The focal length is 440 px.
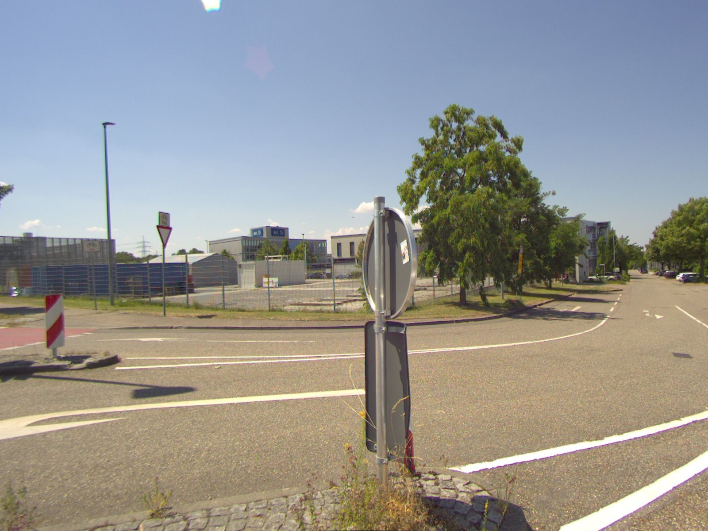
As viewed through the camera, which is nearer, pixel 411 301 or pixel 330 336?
pixel 330 336

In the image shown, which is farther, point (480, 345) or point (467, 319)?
point (467, 319)

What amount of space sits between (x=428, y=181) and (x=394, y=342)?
12164 mm

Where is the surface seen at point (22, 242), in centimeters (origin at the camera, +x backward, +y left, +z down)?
(-7937, 5882, -395)

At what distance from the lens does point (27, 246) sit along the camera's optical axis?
79.9 meters

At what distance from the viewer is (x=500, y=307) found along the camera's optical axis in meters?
18.3

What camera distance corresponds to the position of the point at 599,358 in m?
7.83

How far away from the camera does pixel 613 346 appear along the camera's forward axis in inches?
362

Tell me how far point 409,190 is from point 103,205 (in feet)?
43.1

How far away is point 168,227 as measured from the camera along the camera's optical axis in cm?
1510

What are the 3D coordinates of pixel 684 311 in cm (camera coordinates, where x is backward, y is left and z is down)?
(-1931, -1501, 202)

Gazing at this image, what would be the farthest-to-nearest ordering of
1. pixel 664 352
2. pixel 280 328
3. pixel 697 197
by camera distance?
pixel 697 197, pixel 280 328, pixel 664 352

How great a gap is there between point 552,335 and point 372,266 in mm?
9652

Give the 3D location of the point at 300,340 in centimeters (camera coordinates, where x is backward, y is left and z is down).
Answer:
(-909, 111, 150)

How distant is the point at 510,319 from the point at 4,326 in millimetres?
14758

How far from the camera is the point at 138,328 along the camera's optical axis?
1133cm

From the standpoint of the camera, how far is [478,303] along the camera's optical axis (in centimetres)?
1934

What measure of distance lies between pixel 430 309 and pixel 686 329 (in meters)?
7.92

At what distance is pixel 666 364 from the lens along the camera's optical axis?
23.9 ft

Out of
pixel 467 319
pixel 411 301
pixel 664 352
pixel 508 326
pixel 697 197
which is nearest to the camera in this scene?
pixel 664 352

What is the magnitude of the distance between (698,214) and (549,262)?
146ft

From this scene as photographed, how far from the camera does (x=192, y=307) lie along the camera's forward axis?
52.2 feet

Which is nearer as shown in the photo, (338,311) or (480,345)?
(480,345)
